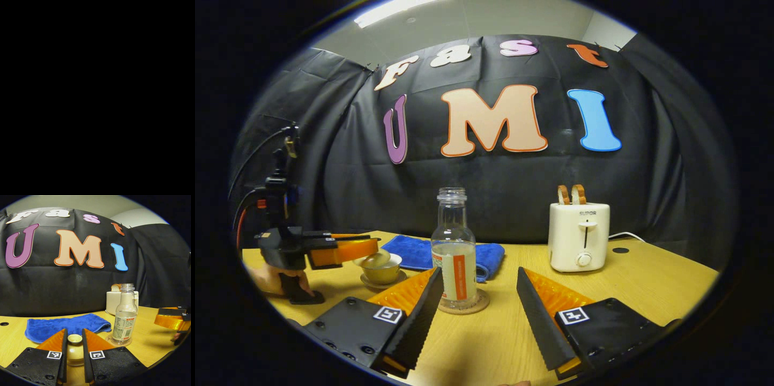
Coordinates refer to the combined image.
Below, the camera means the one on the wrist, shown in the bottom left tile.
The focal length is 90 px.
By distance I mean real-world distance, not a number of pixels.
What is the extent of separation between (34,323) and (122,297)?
342mm

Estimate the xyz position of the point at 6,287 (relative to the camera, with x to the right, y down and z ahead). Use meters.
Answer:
(-0.496, -0.026, 0.279)

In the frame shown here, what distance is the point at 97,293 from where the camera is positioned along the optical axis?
0.57 metres

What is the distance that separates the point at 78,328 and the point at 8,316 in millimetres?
466

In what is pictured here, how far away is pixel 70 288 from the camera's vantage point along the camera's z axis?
0.48 metres

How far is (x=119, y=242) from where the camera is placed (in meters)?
0.71

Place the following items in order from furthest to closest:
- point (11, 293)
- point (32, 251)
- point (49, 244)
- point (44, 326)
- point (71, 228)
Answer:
point (71, 228) > point (49, 244) > point (32, 251) > point (11, 293) > point (44, 326)

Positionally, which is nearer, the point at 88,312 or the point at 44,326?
the point at 44,326

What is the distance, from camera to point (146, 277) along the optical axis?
89.9cm

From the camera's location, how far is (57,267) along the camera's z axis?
0.43 metres

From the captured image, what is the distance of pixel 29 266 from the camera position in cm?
34.9

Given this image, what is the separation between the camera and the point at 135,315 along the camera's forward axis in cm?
19.4

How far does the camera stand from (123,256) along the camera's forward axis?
70.8 centimetres

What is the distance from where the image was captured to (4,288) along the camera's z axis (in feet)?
0.89

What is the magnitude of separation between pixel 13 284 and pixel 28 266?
0.15 metres

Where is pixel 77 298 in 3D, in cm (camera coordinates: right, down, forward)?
(-11.1, 5.8, 50.4)

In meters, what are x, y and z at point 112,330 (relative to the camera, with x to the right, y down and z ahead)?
(0.076, 0.179, 0.303)

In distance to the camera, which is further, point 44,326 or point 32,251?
point 32,251

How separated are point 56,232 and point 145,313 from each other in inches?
33.24

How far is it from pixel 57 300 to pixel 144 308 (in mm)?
667

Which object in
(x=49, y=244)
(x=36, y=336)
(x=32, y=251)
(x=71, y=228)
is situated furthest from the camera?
(x=71, y=228)

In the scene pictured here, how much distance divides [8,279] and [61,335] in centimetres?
48.8

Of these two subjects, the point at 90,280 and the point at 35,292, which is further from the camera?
the point at 90,280
